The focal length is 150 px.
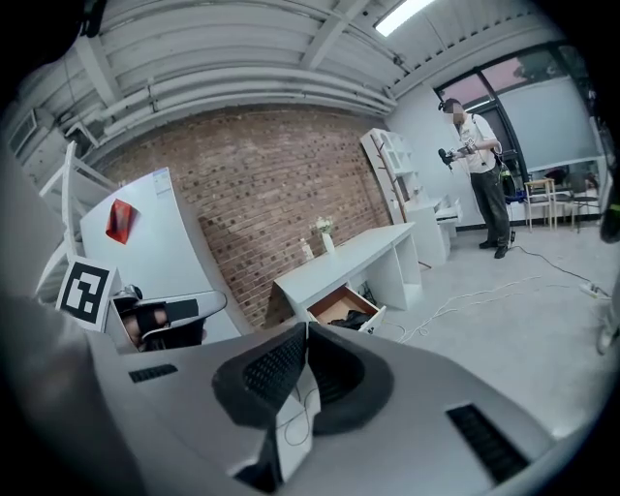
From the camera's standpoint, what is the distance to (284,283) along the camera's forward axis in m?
1.01

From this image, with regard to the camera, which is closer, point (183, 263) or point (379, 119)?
point (183, 263)

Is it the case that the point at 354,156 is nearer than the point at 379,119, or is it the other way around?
the point at 354,156

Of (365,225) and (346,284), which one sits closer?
(346,284)

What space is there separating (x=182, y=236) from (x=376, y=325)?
0.94 m

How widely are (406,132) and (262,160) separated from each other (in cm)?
266.1

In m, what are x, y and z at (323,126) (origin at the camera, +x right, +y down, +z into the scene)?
(0.157, -1.498, 1.487)

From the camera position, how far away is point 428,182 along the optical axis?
2052 mm

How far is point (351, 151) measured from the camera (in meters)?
1.66

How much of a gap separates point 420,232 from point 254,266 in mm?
1866

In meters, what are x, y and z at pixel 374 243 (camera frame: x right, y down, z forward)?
(0.485, -0.040, 1.057)

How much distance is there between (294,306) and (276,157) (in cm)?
129.3

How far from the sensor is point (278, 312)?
1185 mm

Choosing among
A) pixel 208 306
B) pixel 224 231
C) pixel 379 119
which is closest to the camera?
pixel 208 306

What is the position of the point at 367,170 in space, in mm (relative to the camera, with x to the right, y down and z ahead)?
(776, -1068, 1774)

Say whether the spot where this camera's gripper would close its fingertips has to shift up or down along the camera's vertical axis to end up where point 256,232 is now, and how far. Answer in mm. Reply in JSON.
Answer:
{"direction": "up", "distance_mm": 181}

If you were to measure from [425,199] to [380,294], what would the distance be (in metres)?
1.89

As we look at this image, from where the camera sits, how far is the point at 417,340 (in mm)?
815

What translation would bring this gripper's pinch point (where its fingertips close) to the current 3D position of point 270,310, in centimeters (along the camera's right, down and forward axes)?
(-32.3, 46.3, 105.1)

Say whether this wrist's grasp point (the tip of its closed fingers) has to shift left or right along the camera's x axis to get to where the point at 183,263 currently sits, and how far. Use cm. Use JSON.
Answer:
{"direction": "left", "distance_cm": 45.7}

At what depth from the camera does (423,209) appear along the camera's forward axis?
1413mm

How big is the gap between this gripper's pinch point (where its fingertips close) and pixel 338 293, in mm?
840

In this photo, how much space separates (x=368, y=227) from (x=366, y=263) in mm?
1003

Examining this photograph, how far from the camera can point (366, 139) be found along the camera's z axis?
5.313ft

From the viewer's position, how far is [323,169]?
4.766 ft

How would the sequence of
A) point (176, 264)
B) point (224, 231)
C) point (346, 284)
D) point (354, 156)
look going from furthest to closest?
1. point (354, 156)
2. point (224, 231)
3. point (346, 284)
4. point (176, 264)

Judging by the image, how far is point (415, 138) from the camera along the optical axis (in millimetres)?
1897
